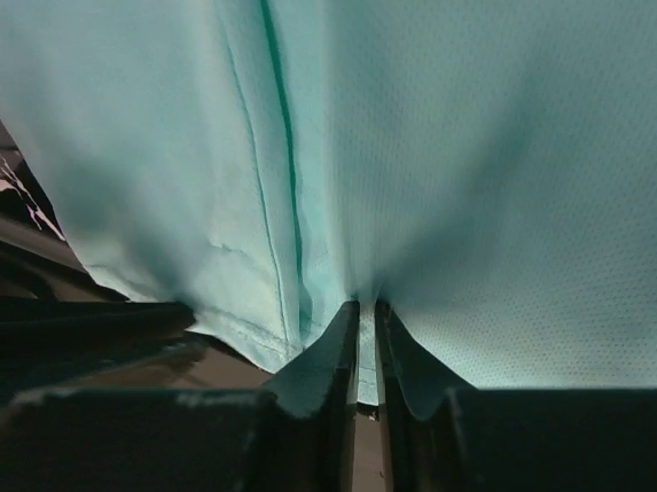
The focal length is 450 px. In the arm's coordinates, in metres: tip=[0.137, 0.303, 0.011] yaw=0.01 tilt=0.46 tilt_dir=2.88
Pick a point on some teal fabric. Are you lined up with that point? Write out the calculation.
Teal fabric: at (495, 155)
Where the gripper would land: (366, 313)
Gap right in the picture ≈ 0.031 m
Gap up in the picture ≈ 0.068 m
Picture right, in the arm's axes = (cos(yaw), sin(yaw)) = (cos(0.01), sin(0.01)) = (1.000, 0.010)
Picture up, in the arm's axes = (-sin(yaw), cos(yaw)) = (-0.010, 1.000)
Move = gap right · picture right + gap up · picture up = 0.031 · (1.000, 0.010) + 0.068 · (-0.010, 1.000) = (0.030, 0.068) m
Target = tip + move = (0.137, 0.303) + (0.030, 0.068) = (0.167, 0.371) m
Distance to move = √(0.030² + 0.068²) = 0.074 m
Lined up (within 0.02 m)? 0.074 ≥ 0.02, so no
